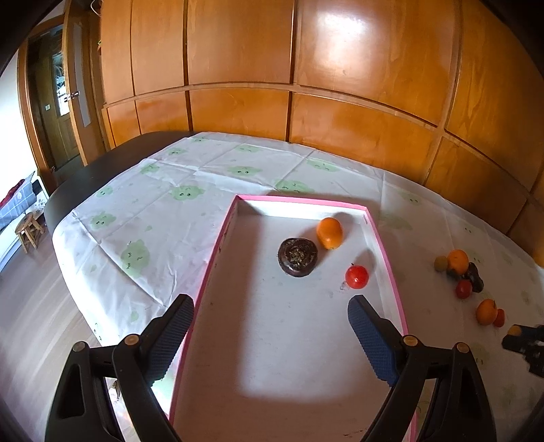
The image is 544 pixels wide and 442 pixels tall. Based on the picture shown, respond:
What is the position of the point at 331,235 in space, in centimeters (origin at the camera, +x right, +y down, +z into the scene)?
(7.0, -0.2, 23.4)

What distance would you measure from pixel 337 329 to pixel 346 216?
0.164m

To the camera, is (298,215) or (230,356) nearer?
(230,356)

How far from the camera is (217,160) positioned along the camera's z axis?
42.7 centimetres

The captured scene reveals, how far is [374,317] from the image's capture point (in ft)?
0.282

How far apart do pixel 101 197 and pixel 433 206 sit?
728 mm

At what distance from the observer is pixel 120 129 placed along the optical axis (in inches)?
32.31

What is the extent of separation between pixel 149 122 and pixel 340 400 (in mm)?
1045

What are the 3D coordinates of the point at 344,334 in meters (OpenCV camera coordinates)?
(0.070, 0.093, 0.174)

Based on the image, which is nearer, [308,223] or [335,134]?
[308,223]

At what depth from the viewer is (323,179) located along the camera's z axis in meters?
0.374

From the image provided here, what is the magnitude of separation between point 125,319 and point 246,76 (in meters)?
0.608

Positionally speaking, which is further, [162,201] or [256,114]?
[256,114]

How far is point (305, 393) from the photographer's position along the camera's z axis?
0.444ft

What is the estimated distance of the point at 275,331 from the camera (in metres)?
0.177

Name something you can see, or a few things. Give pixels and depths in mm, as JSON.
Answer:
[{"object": "dark round fruit", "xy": [298, 257], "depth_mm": 210}, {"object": "red tomato", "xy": [357, 276], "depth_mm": 198}, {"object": "pink-rimmed white tray", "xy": [218, 245], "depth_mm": 217}]

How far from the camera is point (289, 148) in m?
0.479

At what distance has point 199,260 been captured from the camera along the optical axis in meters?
0.235
